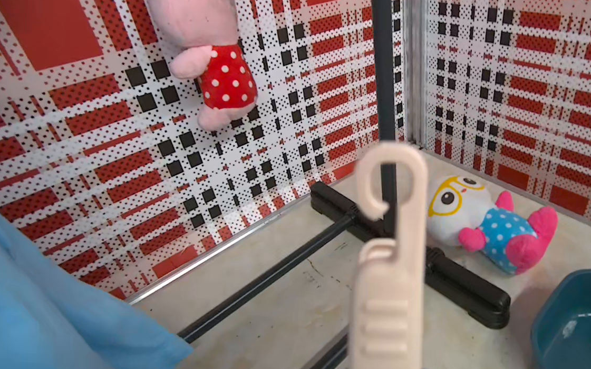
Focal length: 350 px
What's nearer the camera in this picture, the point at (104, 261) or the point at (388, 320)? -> point at (388, 320)
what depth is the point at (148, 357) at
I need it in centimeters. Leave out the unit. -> 44.1
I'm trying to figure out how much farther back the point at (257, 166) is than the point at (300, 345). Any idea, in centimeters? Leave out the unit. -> 22.2
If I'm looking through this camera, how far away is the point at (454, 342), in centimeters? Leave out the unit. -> 40.3
